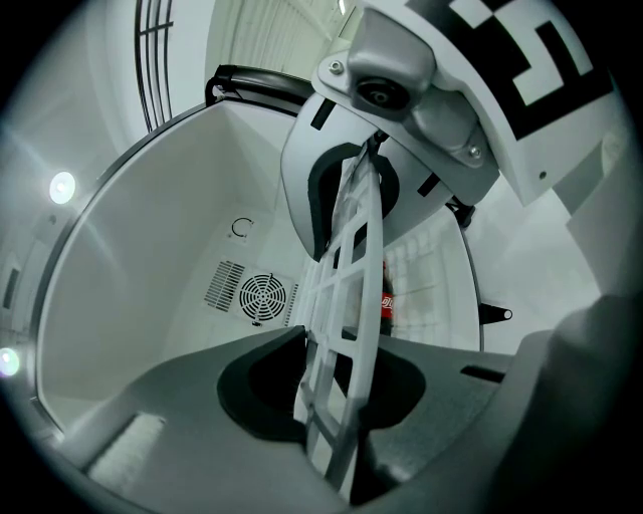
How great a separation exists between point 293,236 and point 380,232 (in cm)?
25.9

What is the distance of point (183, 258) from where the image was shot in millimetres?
195

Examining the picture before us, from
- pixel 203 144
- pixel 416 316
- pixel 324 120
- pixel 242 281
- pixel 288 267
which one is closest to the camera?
pixel 324 120

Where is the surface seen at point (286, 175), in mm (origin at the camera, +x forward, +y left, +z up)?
(86, 21, 50)

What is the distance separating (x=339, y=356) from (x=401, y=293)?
0.812 feet

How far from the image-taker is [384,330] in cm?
24.8

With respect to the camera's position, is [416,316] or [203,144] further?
[416,316]

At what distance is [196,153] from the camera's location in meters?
0.14

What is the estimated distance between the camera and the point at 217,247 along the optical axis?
260 mm

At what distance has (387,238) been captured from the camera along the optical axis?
0.318 feet

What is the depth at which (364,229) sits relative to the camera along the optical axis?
0.343 ft

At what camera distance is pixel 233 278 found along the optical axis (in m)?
0.25

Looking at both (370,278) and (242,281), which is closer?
(370,278)

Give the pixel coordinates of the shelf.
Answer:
(347, 322)

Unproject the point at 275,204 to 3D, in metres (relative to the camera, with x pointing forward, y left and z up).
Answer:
(0.291, 0.090, 0.105)

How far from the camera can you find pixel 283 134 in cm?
16.7

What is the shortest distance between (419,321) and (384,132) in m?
0.26

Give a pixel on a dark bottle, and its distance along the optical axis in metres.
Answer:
(387, 302), 0.265 metres

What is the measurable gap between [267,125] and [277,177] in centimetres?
8.4
